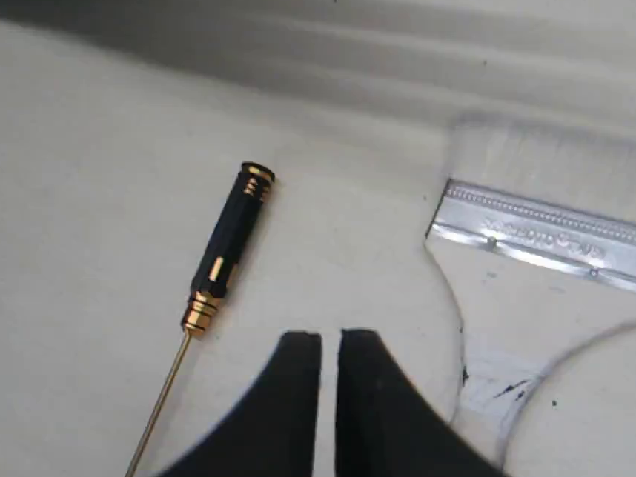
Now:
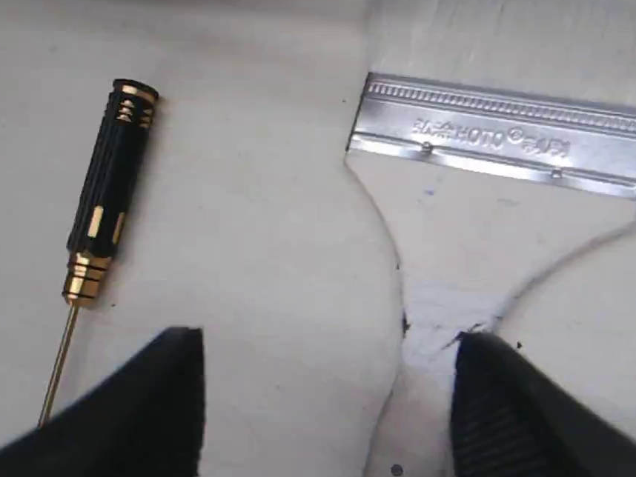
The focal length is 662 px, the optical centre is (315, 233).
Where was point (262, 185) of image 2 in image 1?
[353, 255]
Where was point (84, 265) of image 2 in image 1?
[201, 302]
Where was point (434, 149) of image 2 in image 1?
[497, 243]
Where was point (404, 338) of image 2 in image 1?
[463, 387]
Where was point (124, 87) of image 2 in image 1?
[250, 168]
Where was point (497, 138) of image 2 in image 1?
[549, 239]
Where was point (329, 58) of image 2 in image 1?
[417, 164]
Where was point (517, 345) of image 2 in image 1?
[552, 402]
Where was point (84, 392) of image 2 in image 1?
[185, 408]
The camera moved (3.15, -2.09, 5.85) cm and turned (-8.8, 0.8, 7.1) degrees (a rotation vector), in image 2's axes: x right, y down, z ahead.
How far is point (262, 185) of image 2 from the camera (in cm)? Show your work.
In image 1: (353, 255)
Lens distortion: small
With the camera's turn undone = (353, 255) rotated by (8.8, -0.8, -7.1) degrees = (340, 149)
Disparity in x = 340 - 262 = 78 px
Pixels from centre = 340 - 315 = 25 px
Depth = (focal length * move right - pixels from centre * move ahead) / disparity = (662 * 3.15 - 25 * 5.85) / 78 = (2085.3 - 146.25) / 78 = 1939.05 / 78 = 24.9 cm
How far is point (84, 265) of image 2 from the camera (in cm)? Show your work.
In image 1: (201, 302)
Lens distortion: small
With the camera's turn undone = (201, 302) rotated by (8.8, -0.8, -7.1) degrees = (195, 214)
Disparity in x = 195 - 84 = 111 px
Pixels from centre = 195 - 315 = -120 px
Depth = (focal length * move right - pixels from centre * move ahead) / disparity = (662 * 3.15 - (-120) * 5.85) / 111 = (2085.3 - (-702)) / 111 = 2787.3 / 111 = 25.1 cm
